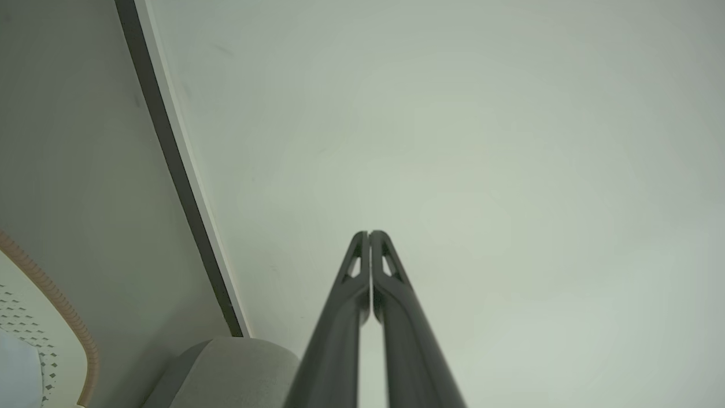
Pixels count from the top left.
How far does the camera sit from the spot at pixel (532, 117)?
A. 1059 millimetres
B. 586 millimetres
B. 586 millimetres
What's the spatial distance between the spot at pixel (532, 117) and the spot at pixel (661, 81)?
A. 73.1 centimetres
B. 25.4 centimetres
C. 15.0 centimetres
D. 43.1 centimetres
B. 25.4 centimetres
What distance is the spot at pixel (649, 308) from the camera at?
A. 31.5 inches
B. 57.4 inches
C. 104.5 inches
A. 31.5 inches
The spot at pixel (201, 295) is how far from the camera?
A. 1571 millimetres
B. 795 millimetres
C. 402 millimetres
B. 795 millimetres
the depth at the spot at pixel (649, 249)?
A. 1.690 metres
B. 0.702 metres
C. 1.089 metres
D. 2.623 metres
B. 0.702 metres
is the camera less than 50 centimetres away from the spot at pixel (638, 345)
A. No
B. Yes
A. No
